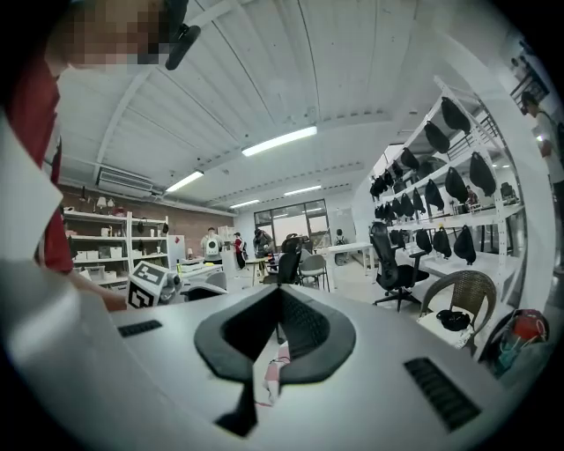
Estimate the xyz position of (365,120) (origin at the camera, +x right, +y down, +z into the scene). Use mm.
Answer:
(1328, -1604, 1624)

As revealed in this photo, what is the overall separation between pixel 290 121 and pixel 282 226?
3.55 metres

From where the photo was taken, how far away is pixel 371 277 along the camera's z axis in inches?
90.37

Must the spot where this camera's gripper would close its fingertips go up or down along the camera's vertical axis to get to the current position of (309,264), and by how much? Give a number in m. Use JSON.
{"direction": "down", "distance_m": 0.675}

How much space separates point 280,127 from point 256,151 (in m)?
0.58

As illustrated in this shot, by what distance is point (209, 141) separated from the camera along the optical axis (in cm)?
189.6

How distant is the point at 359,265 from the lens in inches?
127.34

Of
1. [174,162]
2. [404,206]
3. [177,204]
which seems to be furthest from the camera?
[177,204]

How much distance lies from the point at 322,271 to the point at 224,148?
2.82 m

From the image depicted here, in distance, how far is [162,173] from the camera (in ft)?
7.52

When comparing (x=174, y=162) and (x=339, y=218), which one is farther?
(x=339, y=218)

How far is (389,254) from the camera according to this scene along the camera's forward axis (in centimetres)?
118.0

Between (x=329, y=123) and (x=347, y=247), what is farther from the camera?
(x=347, y=247)

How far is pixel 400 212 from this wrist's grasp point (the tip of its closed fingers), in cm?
194.4

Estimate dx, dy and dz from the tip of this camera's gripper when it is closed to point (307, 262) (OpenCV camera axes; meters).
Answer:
(0.425, 0.645, 1.983)

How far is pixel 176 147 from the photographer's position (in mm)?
1769

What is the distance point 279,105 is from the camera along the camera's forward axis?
4.863 feet

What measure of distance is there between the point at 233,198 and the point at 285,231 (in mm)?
2105

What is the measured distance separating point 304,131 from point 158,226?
12.951 feet

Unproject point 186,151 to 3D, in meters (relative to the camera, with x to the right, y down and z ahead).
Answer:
(-1.753, -1.249, 1.961)

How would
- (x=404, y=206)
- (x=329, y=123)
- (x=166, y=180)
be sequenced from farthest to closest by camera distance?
(x=166, y=180)
(x=329, y=123)
(x=404, y=206)

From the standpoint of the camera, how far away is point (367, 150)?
8.778 feet

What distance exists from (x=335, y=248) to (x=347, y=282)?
754 millimetres

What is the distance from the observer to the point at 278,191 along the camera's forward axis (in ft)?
14.53

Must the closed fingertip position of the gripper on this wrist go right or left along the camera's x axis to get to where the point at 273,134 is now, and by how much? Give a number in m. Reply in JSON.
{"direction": "left", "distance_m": 0.142}

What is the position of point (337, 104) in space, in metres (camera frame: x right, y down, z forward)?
(0.812, -1.694, 1.489)

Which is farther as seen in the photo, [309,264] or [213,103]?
[309,264]
